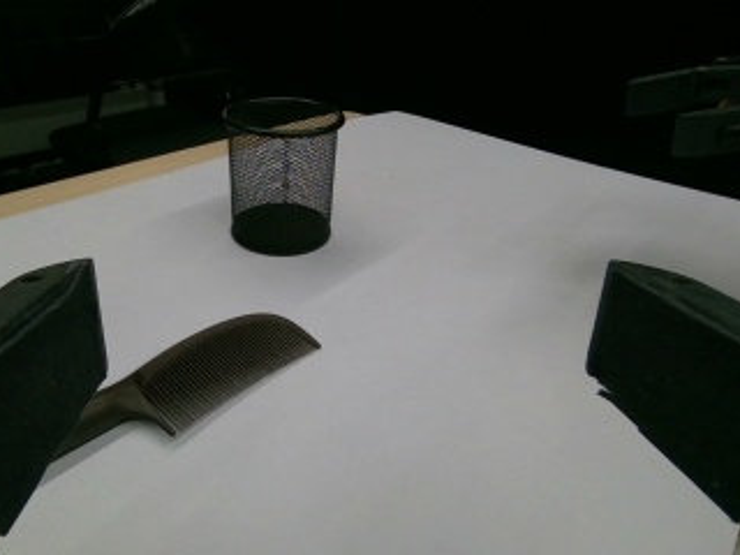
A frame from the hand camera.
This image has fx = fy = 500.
> If the photo were read like a map with north at the top, which of the cup or the comb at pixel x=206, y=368 would be further north?
a: the comb
b: the cup
b
> Drag the comb horizontally toward the nearest side edge of the frame. Which of its sides is at the back, right or left?
a: left
b: right
b
